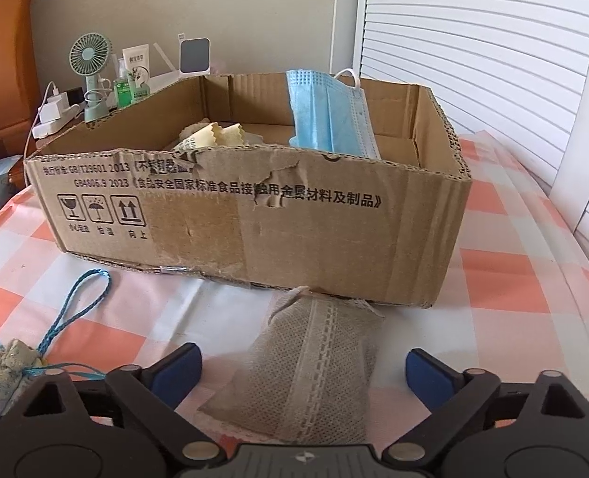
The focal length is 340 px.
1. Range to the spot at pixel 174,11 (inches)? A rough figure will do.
29 inches
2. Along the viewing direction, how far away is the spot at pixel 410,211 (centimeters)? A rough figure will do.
14 centimeters
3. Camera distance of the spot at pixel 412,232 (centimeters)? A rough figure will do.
14 centimeters
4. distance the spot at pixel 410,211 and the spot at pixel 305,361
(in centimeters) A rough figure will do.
7 centimeters
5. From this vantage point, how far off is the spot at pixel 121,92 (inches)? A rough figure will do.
26 inches
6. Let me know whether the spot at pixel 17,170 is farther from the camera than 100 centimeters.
no
